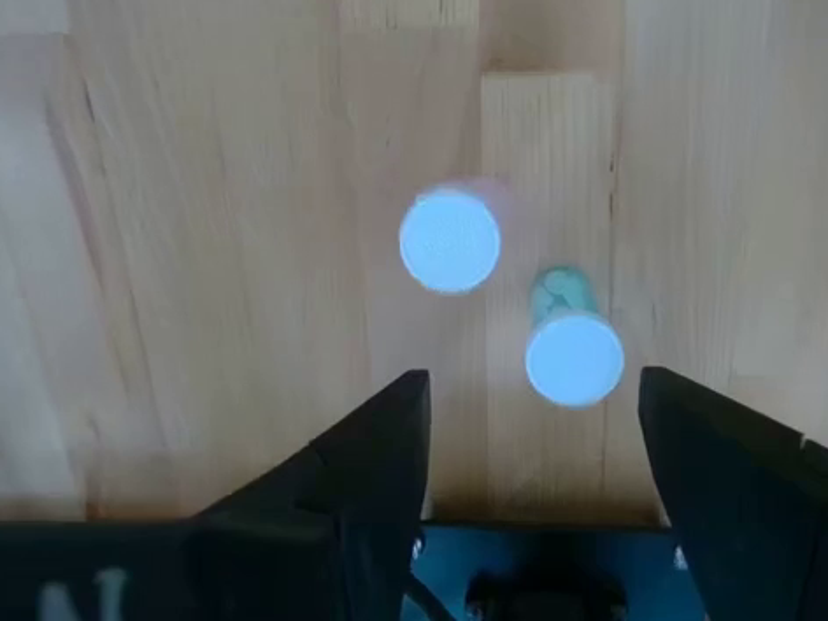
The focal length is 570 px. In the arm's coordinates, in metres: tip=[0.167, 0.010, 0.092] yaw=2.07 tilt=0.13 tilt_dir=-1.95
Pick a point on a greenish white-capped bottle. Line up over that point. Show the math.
Greenish white-capped bottle: at (572, 348)
Where the gripper would land: (535, 331)
Error right in the image: about 0.010 m
Error up in the image: about -0.004 m
Image right, in the arm's axes = (cos(yaw), sin(yaw)) = (cos(2.07), sin(2.07)) = (-0.479, 0.878)
Image up, in the arm's axes = (-sin(yaw), cos(yaw)) = (-0.878, -0.479)
Move = error right * image right + error up * image up = 0.010 * (-0.479, 0.878) + (-0.004) * (-0.878, -0.479) = (-0.001, 0.011) m
New position = tip + move = (0.167, 0.010) + (-0.001, 0.011) = (0.166, 0.021) m
Length of the move = sqrt((-0.001)^2 + 0.011^2) = 0.011 m
Already lined up (within 0.02 m)? 0.011 < 0.02, so yes
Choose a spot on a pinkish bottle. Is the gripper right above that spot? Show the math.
Pinkish bottle: at (448, 241)
Where the gripper would land: (535, 331)
Error right in the image: about -0.022 m
Error up in the image: about 0.024 m
Image right, in the arm's axes = (cos(yaw), sin(yaw)) = (cos(2.07), sin(2.07)) = (-0.479, 0.878)
Image up, in the arm's axes = (-sin(yaw), cos(yaw)) = (-0.878, -0.479)
Move = error right * image right + error up * image up = -0.022 * (-0.479, 0.878) + 0.024 * (-0.878, -0.479) = (-0.011, -0.031) m
New position = tip + move = (0.167, 0.010) + (-0.011, -0.031) = (0.156, -0.021) m
Length of the move = sqrt((-0.011)^2 + (-0.031)^2) = 0.033 m
Lined up (within 0.02 m)? 0.033 >= 0.02, so no
